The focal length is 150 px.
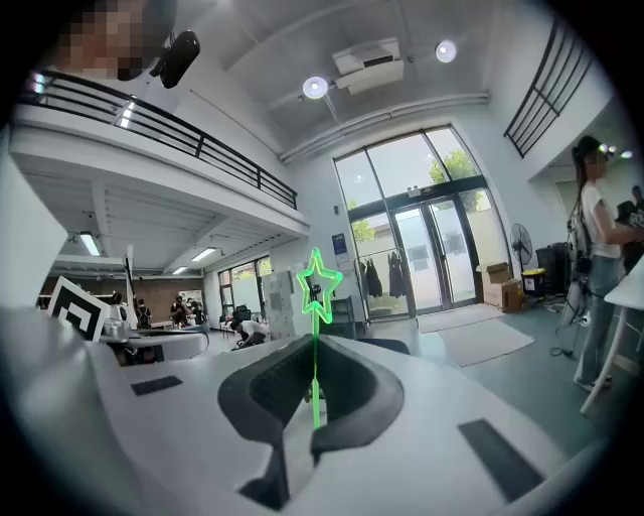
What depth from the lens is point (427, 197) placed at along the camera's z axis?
110.02 inches

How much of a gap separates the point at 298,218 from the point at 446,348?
3.439 meters

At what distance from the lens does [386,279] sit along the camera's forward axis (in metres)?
2.966

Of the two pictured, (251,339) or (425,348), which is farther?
(251,339)

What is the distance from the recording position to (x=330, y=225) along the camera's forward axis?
3458mm

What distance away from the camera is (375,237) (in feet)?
10.732

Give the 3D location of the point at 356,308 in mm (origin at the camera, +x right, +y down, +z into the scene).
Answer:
(780, 1017, 3073)

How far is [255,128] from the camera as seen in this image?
2.754 m

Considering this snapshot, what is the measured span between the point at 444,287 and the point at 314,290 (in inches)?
106.42

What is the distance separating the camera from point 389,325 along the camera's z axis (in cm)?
277.7

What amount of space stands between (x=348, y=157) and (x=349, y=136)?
0.566 m

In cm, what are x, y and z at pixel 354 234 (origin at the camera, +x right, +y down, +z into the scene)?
(81.9, -61.1, 347.2)

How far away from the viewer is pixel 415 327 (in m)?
2.348

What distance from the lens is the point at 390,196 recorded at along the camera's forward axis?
10.373 ft

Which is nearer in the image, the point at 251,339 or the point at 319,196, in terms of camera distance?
the point at 251,339

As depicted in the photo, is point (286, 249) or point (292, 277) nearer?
point (292, 277)

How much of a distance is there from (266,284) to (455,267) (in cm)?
433.8
